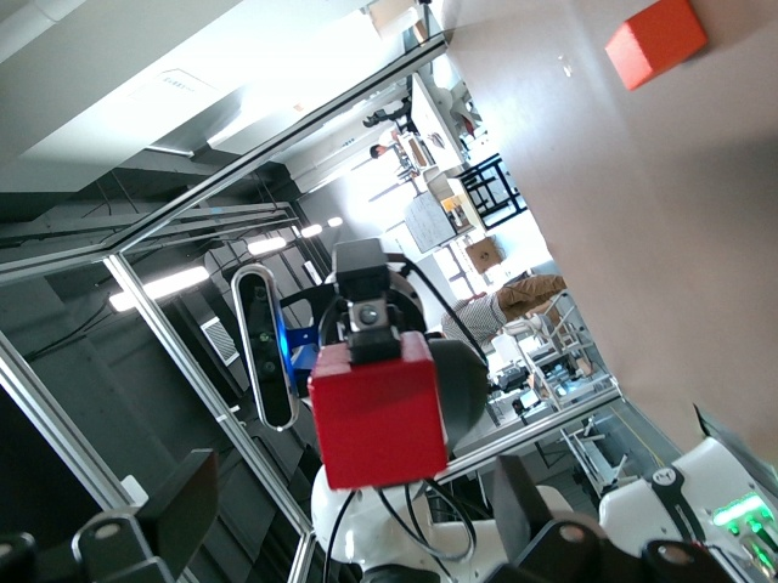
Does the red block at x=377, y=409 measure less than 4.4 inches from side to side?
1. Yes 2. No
1.
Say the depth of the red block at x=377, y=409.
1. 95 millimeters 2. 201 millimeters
2.
